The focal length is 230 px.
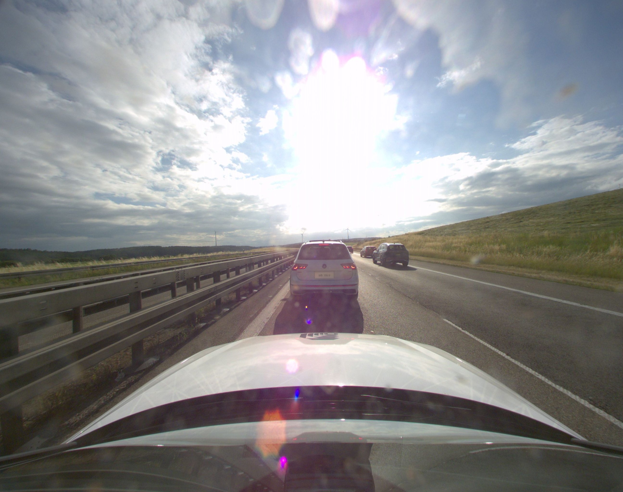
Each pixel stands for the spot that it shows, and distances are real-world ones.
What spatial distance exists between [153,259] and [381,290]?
2469 cm

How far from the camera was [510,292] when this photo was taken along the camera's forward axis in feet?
24.0

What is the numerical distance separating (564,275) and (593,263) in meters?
2.16

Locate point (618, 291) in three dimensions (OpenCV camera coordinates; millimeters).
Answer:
(9434, 1447, 7271)

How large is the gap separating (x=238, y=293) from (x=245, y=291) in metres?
1.61

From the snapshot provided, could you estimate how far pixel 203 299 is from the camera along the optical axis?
14.2 feet

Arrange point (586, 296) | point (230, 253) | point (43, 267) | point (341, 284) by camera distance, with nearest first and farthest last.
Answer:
point (341, 284)
point (586, 296)
point (43, 267)
point (230, 253)

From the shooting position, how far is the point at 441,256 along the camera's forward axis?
2440 centimetres

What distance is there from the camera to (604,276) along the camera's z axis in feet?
33.3

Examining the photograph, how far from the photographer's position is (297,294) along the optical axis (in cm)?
546

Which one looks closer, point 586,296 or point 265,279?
point 586,296

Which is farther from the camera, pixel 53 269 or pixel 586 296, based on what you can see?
pixel 53 269

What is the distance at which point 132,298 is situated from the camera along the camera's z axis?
3.25 meters

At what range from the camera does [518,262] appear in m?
14.7

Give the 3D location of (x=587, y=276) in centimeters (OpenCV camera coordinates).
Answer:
(1219, 143, 1048)

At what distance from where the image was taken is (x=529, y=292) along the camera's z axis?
23.5 feet

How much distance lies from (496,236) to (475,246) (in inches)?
232

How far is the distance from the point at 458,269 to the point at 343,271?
11.4 metres

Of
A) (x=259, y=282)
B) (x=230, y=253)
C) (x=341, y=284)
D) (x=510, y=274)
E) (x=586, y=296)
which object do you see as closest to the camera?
(x=341, y=284)

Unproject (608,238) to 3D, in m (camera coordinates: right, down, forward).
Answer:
(22.60, -0.45, 17.97)

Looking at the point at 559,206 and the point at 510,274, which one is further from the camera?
the point at 559,206

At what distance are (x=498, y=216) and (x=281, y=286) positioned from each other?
81.7 metres

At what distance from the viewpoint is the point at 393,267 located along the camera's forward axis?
15.6 metres
